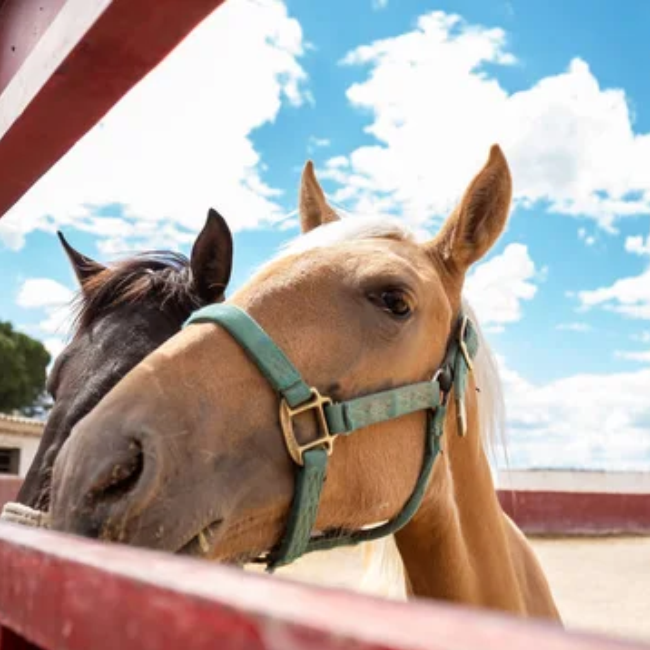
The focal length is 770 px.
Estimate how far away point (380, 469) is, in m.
0.859
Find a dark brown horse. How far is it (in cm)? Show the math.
Position in the image: (124, 329)
Opposite edges: (19, 500), (215, 213)
Size in pixels = √((215 − 19)² + (500 − 213)²) = 348 px
Real size ≈ 59.7 cm
Distance from the camera = focal length × real size ÷ size in pixels = 770 × 59.7 ÷ 348 = 132.1 cm
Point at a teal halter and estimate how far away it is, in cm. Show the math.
Position in the image: (342, 423)
Opposite edges: (186, 322), (462, 434)
Size in pixels = √((462 − 186)² + (434 − 322)²) = 298 px
Real size ≈ 30.8 cm
Distance from the camera = focal length × real size ÷ size in pixels = 770 × 30.8 ÷ 298 = 79.6 cm
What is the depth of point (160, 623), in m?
0.362
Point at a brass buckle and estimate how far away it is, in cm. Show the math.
Position in the image: (289, 425)
Opposite edges: (300, 465), (311, 389)
Size in pixels = √((311 − 300)² + (465 − 389)²) = 77 px
Real size ≈ 7.9 cm
Distance from the camera = focal length × real size ÷ size in pixels = 770 × 7.9 ÷ 77 = 79.0 cm
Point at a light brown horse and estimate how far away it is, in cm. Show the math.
Position in the image: (342, 347)
Opposite edges: (55, 500), (480, 358)
Size in pixels = √((480 − 55)² + (500 − 358)²) = 448 px
Real size ≈ 48.8 cm
Distance from the camera = focal length × real size ÷ size in pixels = 770 × 48.8 ÷ 448 = 83.9 cm
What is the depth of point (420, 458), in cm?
91.0
